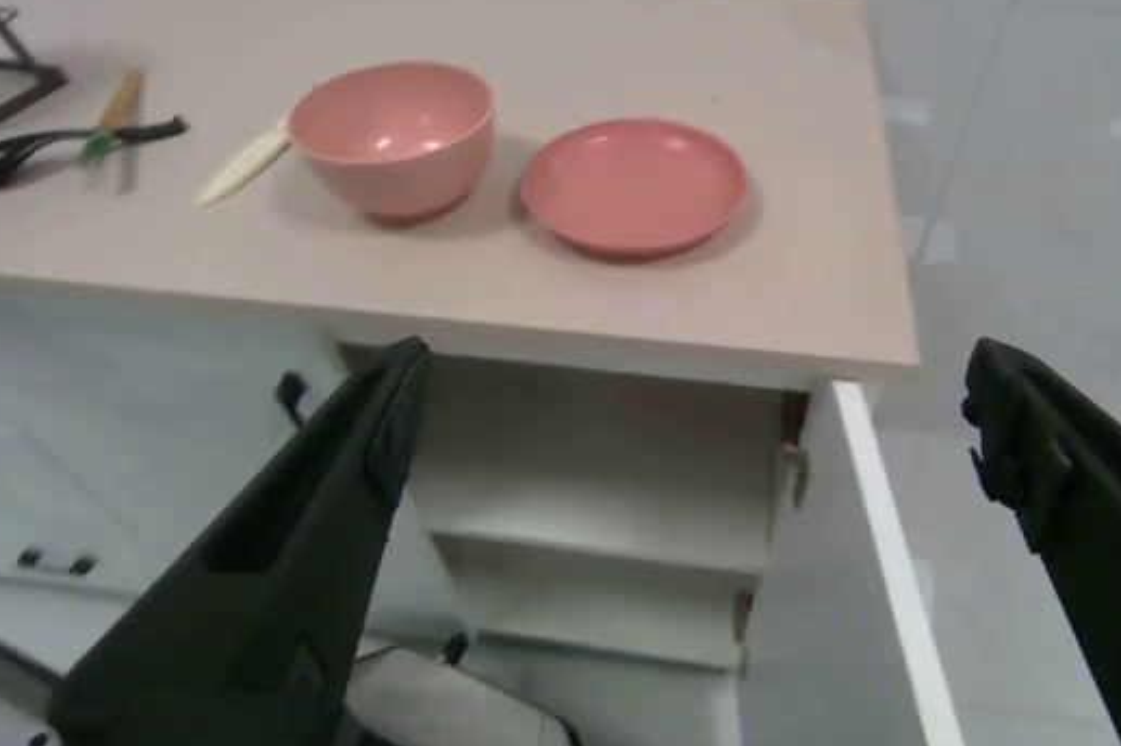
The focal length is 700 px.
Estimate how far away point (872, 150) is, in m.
0.541
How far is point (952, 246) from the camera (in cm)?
106.0
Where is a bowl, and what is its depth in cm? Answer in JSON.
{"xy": [393, 135], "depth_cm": 55.1}
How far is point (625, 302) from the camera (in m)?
0.448
